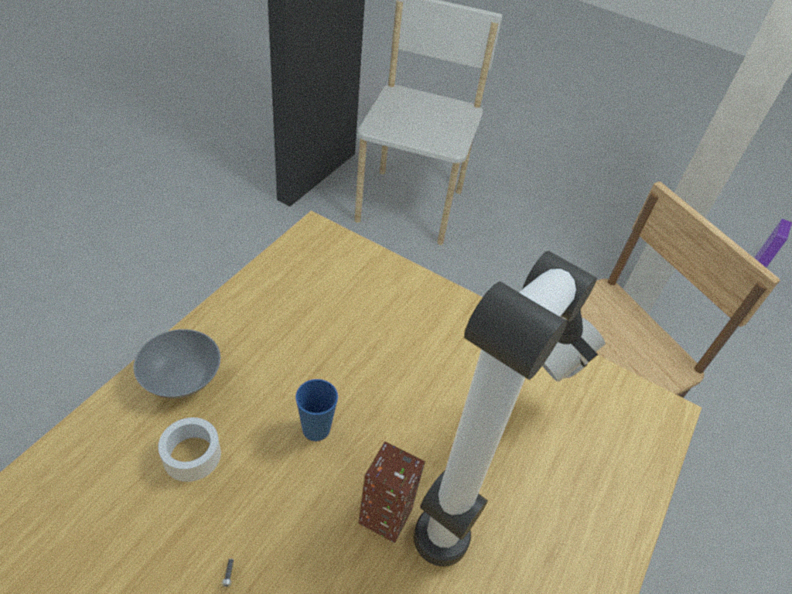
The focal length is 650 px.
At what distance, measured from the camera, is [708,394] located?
7.865 feet

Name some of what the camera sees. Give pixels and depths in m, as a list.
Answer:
- box (390, 491): 0.986 m
- bolt (228, 574): 1.033 m

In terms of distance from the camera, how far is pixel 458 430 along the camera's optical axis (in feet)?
2.75

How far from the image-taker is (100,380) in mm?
2179

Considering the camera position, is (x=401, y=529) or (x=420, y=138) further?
(x=420, y=138)

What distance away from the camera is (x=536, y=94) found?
148.19 inches

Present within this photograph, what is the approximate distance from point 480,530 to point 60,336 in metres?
1.78

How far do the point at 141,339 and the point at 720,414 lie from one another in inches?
82.96

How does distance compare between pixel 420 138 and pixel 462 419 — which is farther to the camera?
pixel 420 138

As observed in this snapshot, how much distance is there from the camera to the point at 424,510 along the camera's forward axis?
1.01 meters

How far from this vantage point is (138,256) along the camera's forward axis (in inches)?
101.70

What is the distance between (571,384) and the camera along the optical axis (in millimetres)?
1373

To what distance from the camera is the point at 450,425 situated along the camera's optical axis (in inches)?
50.15

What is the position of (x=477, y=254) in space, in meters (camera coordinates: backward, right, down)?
(-2.791, 0.353, -0.186)

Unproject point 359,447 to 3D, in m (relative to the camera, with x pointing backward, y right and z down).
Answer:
(-1.222, -0.070, 0.285)

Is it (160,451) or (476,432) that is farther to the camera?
(160,451)

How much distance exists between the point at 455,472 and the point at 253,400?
20.77 inches

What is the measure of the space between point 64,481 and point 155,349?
11.42 inches
